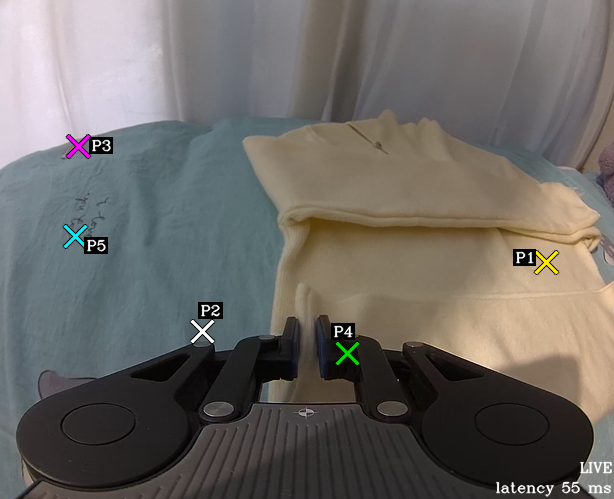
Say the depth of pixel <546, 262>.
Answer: The depth of pixel <546, 262> is 215 millimetres.
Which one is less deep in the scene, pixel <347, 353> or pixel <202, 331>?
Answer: Pixel <347, 353> and pixel <202, 331> differ in depth, and the closer of them is pixel <347, 353>.
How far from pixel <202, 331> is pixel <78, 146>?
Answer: The Euclidean distance from pixel <78, 146> to pixel <202, 331> measures 390 millimetres.
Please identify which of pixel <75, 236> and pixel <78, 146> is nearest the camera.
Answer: Of pixel <75, 236> and pixel <78, 146>, the shallower in depth is pixel <75, 236>.
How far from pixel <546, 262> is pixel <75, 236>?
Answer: Measured point to point, pixel <75, 236> and pixel <546, 262> are 446 millimetres apart.
